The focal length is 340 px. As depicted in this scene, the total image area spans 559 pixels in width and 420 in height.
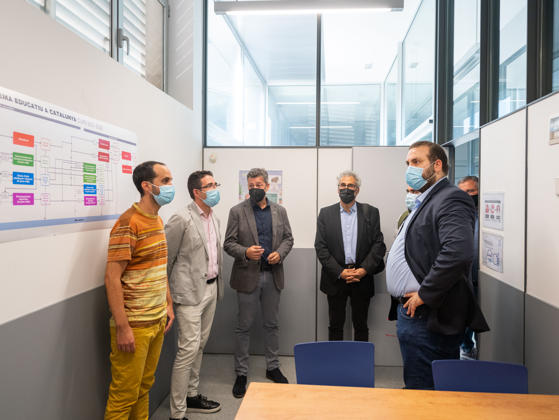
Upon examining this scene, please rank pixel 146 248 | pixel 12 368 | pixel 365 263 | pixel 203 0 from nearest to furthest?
pixel 12 368 → pixel 146 248 → pixel 365 263 → pixel 203 0

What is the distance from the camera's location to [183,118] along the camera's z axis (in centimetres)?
308

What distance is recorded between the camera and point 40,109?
1497 mm

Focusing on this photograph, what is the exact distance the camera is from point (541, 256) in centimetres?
169

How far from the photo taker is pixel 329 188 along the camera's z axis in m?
3.46

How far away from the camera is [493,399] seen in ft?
4.32

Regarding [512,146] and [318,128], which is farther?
[318,128]

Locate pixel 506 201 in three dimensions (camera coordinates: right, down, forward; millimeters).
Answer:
(1353, -50, 2036)

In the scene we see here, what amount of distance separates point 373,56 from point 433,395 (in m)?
3.32

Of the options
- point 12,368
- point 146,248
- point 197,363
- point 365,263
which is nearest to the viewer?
point 12,368

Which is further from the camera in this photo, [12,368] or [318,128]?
[318,128]

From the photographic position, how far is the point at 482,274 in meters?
2.36

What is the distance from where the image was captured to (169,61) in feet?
10.9

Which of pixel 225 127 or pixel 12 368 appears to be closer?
pixel 12 368

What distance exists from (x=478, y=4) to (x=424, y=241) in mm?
2080

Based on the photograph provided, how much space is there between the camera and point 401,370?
3234 mm

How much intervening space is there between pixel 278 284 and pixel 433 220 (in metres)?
1.52

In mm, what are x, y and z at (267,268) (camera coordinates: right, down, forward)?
(-107, 495, 2868)

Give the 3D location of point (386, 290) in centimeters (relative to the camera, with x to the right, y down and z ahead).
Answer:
(103, 77, 327)

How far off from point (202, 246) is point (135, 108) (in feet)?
3.42

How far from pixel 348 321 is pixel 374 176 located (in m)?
1.45

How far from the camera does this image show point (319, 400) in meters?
1.31

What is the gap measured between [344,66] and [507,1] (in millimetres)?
1601
